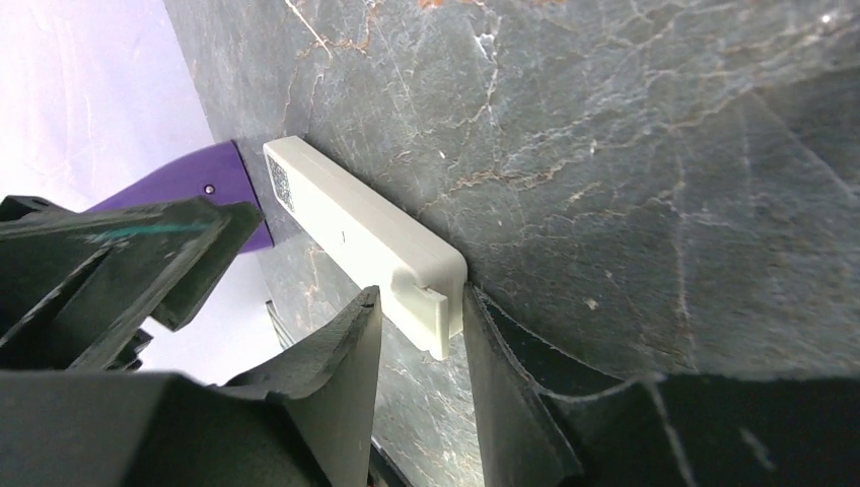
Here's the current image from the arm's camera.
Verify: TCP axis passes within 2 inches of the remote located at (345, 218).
yes
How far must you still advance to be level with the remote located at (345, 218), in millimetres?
39 millimetres
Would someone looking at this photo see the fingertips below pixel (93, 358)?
no
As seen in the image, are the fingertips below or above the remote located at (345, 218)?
below
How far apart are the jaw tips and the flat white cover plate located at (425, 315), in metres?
0.008 metres
